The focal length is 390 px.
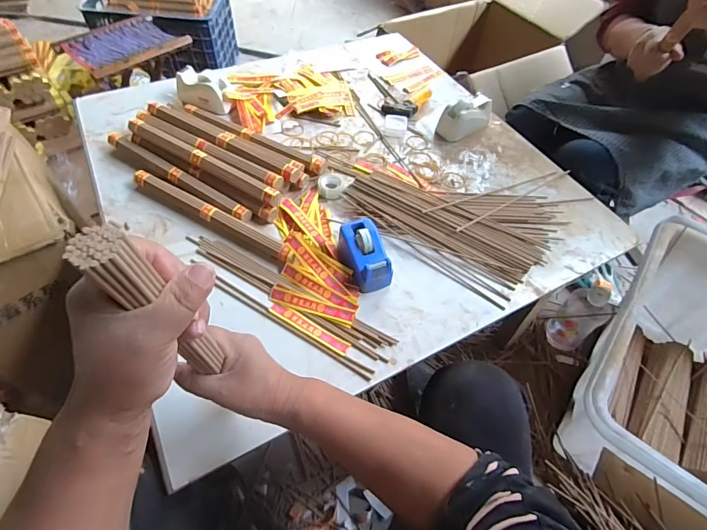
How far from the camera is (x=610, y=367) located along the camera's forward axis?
65.1cm

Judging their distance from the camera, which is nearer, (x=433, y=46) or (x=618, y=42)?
(x=618, y=42)

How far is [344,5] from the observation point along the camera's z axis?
2.049 meters

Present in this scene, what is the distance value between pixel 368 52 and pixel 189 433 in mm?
914

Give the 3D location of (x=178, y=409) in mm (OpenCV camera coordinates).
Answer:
(-206, 170, 462)

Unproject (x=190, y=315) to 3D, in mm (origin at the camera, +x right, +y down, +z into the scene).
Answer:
(-93, 29, 225)

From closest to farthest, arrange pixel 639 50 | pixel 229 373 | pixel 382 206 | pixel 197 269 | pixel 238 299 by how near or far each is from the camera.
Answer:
pixel 197 269 → pixel 229 373 → pixel 238 299 → pixel 382 206 → pixel 639 50

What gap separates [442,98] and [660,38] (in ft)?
1.270

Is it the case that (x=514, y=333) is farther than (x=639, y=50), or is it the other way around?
(x=514, y=333)

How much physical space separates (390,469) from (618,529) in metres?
0.470

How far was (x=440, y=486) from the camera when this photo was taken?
0.314 meters

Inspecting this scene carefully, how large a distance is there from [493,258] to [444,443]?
0.349 m

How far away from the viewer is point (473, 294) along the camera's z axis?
0.581 meters

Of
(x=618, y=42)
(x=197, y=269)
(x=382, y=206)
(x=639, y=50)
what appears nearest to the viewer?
(x=197, y=269)

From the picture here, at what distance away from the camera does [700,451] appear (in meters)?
0.773

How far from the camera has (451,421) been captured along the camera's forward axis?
46.9cm

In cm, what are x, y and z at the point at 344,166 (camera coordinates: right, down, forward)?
(-1.7, -18.2, 72.1)

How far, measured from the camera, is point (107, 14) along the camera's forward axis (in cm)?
135.9

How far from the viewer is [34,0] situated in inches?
71.05

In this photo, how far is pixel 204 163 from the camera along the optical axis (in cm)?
64.9

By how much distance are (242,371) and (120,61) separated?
1189 millimetres

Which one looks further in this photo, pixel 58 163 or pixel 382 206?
pixel 58 163

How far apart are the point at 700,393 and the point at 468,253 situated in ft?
2.214
